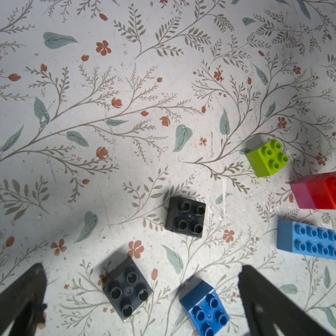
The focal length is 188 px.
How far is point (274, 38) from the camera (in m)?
0.277
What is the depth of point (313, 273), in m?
0.228
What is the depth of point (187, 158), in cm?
21.0
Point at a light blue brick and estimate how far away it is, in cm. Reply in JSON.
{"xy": [308, 238], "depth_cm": 21.1}
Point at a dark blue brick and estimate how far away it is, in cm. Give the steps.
Location: (204, 308)
Edges: (190, 317), (220, 301)
Apparent span = √((220 - 190)² + (317 - 301)²) = 34 px
Actual span ≈ 3.1 cm
Distance = focal length × actual span / apparent span = 188 × 3.1 / 34 = 17.1 cm
